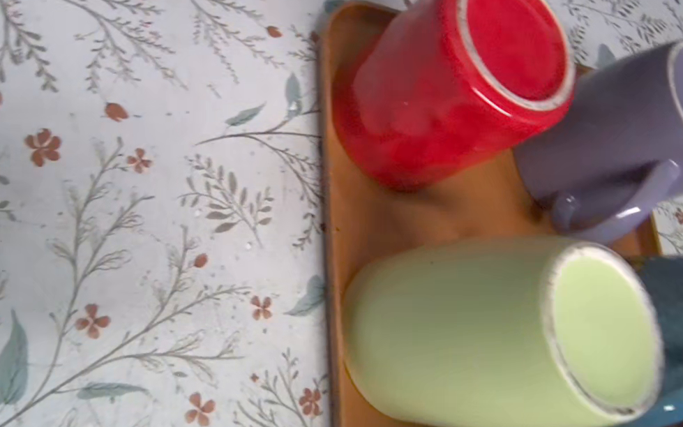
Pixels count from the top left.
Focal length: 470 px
Query: What's the camera's distance to the tray at x=332, y=222? Round it.
Result: about 26 centimeters
Query: How far is the point at x=52, y=33 from me, looking through this camera? Round it.
Result: about 20 centimeters
Query: Am I right that the point at x=403, y=5 is closer to the camera than the point at x=529, y=68, or not?
Result: no
Query: in the picture how much farther away the point at x=420, y=231 is than the point at x=24, y=238
Round it.
Result: about 12 centimeters
Query: Please report the distance between the lens and the point at x=311, y=289. Round it.
Result: about 26 centimeters
Query: How far into the scene is the point at x=95, y=252, counting from the camera? Round it.
Result: about 19 centimeters
Query: How far off is the point at x=311, y=289 from the tray at x=332, y=222? Round it.
Result: about 4 centimeters
